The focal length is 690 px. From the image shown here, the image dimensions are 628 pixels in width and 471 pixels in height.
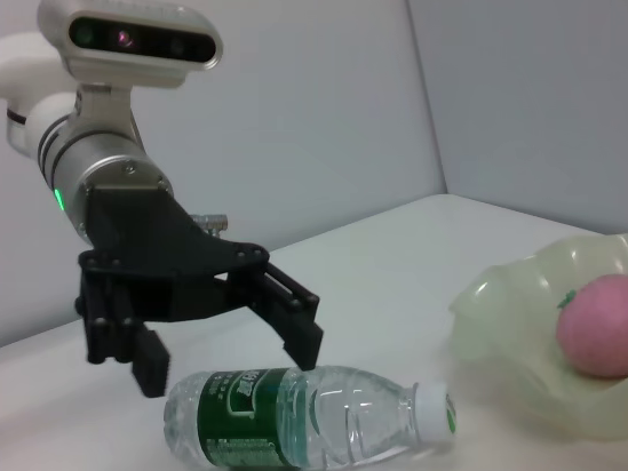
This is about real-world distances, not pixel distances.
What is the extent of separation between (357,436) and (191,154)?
1.651 feet

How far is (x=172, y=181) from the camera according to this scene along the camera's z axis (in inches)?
32.51

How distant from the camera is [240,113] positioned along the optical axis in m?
0.828

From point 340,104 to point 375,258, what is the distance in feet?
0.726

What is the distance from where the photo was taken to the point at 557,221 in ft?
2.390

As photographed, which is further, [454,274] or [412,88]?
[412,88]

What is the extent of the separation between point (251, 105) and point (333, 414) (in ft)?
1.675

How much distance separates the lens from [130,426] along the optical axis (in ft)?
1.723

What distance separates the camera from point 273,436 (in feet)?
1.303

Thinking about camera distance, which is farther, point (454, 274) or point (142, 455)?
point (454, 274)

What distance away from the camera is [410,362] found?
51.6cm

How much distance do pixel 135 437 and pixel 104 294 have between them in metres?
0.269

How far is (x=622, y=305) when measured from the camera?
0.415 m

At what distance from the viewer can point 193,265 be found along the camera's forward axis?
0.291 meters

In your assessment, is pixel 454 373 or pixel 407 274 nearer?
pixel 454 373

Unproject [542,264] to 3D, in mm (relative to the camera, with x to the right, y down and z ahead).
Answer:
(166, 21, 509)

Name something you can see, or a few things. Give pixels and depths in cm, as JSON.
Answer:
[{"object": "pale green fruit plate", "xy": [500, 337], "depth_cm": 47.2}, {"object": "pink peach", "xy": [609, 326], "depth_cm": 41.3}, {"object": "bottle", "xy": [307, 418], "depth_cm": 39.5}]

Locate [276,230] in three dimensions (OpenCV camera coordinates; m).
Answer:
(-0.048, -0.007, 0.878)
